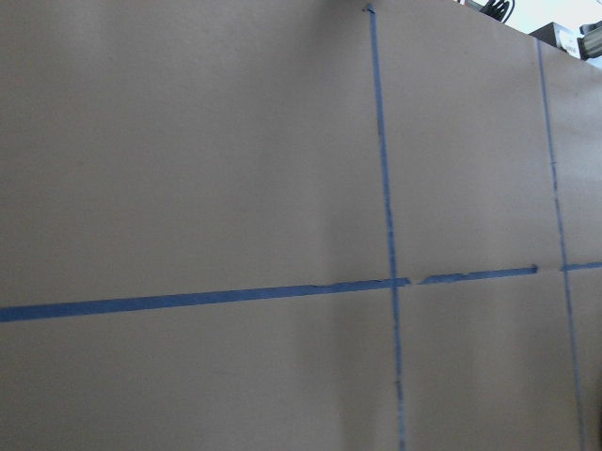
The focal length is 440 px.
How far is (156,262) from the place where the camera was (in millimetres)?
352

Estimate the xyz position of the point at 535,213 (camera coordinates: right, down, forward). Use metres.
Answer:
(0.369, -0.022, 0.689)

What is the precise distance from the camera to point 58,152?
32.4 cm

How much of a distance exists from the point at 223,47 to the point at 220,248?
192 millimetres

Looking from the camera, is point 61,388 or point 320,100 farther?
point 320,100

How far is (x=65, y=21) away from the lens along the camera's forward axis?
340 millimetres

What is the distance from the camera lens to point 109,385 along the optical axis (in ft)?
1.05

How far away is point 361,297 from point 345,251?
0.05 m

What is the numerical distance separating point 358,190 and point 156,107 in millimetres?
228

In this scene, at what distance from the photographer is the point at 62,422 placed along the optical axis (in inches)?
11.88

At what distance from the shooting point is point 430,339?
51.6 cm

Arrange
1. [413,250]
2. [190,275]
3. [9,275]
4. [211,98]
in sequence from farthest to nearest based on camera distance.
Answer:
[413,250]
[211,98]
[190,275]
[9,275]

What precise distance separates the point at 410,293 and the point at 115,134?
353 mm

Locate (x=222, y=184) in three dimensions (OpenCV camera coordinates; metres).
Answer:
(-0.071, -0.039, 0.395)

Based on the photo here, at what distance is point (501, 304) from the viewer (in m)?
0.60

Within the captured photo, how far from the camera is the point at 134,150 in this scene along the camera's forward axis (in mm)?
356

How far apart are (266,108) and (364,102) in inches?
5.33

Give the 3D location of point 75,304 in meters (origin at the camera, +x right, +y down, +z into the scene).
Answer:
(-0.163, 0.056, 0.316)

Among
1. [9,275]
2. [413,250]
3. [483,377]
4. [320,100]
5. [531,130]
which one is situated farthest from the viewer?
[531,130]

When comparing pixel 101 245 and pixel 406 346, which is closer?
pixel 101 245

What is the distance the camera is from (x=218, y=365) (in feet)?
1.21

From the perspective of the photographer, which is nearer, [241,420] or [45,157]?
[45,157]

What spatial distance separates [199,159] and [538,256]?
0.55 meters
